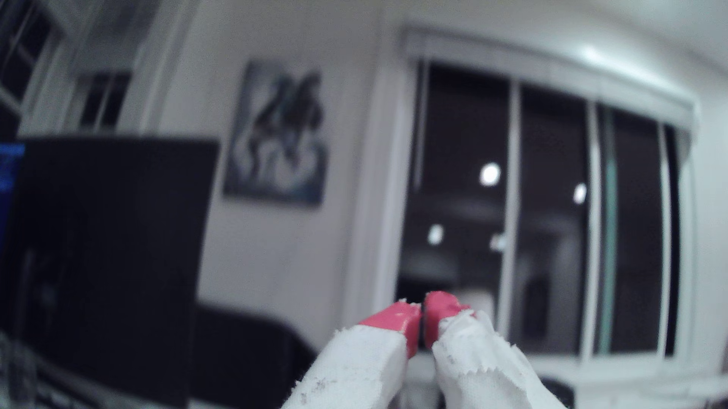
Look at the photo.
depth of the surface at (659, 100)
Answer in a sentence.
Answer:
It's about 1.45 m away.
